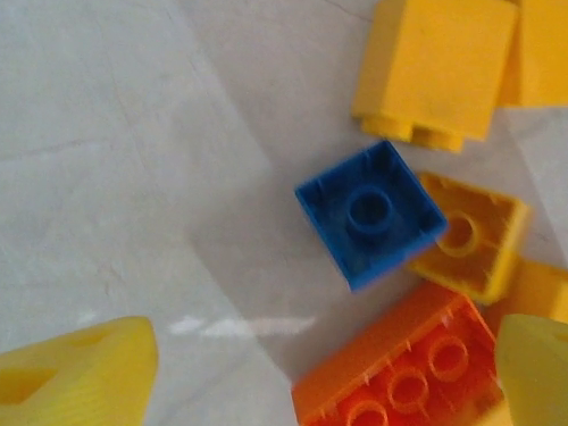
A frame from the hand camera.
What direction should the gripper shift laterally to get farther from the blue brick near (x=369, y=211)?
Answer:
left
In this image, should the gripper shift left or right to narrow the gap between itself and the overturned orange-red brick near (x=403, y=374)?
Answer:
right
Compared with the blue brick near (x=369, y=211), is the overturned orange-red brick near (x=403, y=374) down or up in the picture?
Answer:
down
